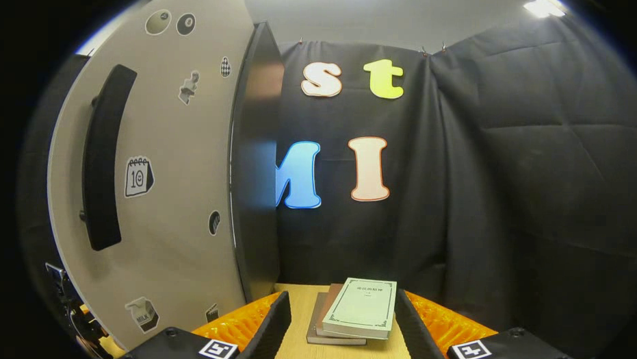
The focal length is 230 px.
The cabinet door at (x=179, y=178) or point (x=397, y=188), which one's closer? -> The cabinet door at (x=179, y=178)
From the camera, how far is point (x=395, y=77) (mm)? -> 944 millimetres
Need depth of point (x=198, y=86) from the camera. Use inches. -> 10 inches
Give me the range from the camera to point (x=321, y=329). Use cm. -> 46 centimetres
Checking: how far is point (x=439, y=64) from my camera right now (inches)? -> 32 inches
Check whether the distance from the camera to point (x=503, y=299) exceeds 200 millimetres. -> Yes
